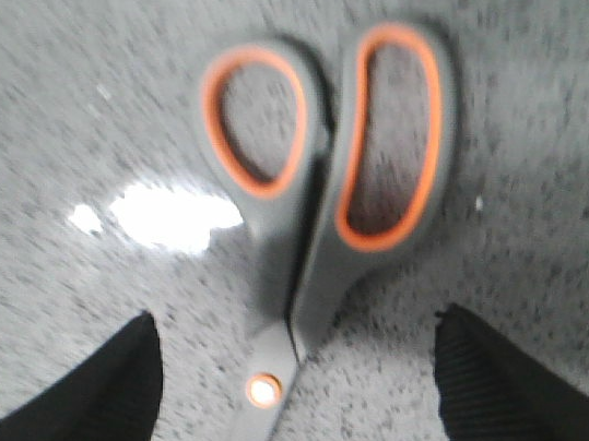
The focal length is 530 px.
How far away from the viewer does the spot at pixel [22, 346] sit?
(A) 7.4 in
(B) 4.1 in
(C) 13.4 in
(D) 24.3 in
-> A
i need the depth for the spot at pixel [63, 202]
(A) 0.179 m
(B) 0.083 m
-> A
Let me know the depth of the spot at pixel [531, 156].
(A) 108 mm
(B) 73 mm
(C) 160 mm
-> C
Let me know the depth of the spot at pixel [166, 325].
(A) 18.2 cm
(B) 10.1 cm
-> A
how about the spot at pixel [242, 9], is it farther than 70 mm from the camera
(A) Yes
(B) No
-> A
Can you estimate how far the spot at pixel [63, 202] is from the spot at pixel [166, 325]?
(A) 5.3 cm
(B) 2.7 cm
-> A
